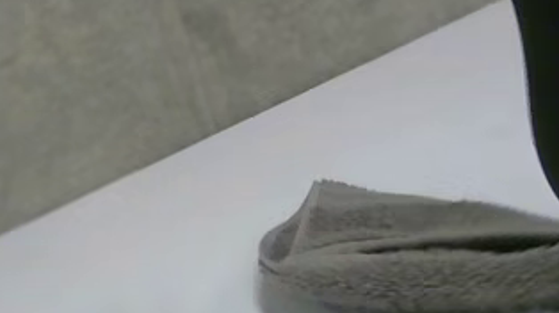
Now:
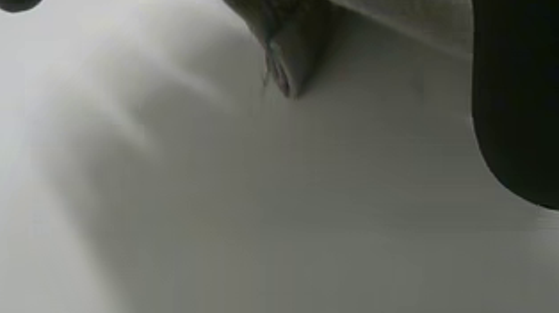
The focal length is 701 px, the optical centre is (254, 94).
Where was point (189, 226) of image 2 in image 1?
out of view
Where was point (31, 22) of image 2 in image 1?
out of view
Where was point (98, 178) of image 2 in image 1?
out of view
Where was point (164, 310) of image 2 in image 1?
out of view
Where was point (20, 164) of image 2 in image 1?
out of view
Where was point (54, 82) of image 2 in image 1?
out of view
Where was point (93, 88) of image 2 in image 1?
out of view
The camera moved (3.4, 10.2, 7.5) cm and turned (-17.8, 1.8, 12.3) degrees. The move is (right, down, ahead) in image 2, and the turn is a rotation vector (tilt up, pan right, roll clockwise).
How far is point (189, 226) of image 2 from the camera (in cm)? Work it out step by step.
Same point in image 1: out of view, so can't triangulate
Depth by eye ≈ 26.3 cm
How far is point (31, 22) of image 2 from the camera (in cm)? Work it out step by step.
Same point in image 1: out of view, so can't triangulate
Depth by eye ≈ 39.6 cm
